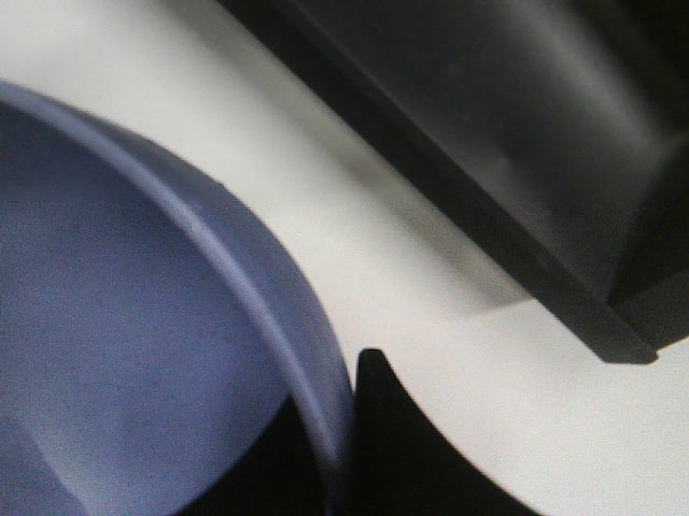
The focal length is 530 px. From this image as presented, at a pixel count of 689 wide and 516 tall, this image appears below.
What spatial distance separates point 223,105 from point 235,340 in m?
0.197

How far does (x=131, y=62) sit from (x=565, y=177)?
245 millimetres

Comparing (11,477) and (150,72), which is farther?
(150,72)

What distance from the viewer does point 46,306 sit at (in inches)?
6.26

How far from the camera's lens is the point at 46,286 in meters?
0.157

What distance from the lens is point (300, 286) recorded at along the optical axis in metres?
0.101

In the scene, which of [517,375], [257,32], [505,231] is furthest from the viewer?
[517,375]

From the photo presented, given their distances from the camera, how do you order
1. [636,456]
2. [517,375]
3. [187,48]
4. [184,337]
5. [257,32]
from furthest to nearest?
1. [636,456]
2. [517,375]
3. [187,48]
4. [257,32]
5. [184,337]

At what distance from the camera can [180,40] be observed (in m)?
0.290

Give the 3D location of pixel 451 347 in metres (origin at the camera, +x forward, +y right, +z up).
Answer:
(0.383, 0.075, -0.073)

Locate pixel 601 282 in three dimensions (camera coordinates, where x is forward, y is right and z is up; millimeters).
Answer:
(267, 127, -18)

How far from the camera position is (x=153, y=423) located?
157 mm

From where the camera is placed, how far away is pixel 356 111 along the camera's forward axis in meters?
0.232

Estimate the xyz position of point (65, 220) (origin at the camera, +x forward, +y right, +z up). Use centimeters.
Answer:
(14.6, -7.8, 0.7)

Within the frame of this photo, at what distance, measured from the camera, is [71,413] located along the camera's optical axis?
0.162 metres

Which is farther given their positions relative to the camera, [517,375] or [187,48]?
[517,375]

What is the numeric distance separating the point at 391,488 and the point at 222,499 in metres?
0.021

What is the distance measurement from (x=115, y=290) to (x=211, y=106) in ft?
0.590

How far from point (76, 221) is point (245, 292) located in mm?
90

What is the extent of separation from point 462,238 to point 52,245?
24.2 centimetres

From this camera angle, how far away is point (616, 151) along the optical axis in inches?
11.12

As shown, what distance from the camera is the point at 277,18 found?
0.697ft

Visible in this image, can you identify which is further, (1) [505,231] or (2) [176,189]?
(1) [505,231]
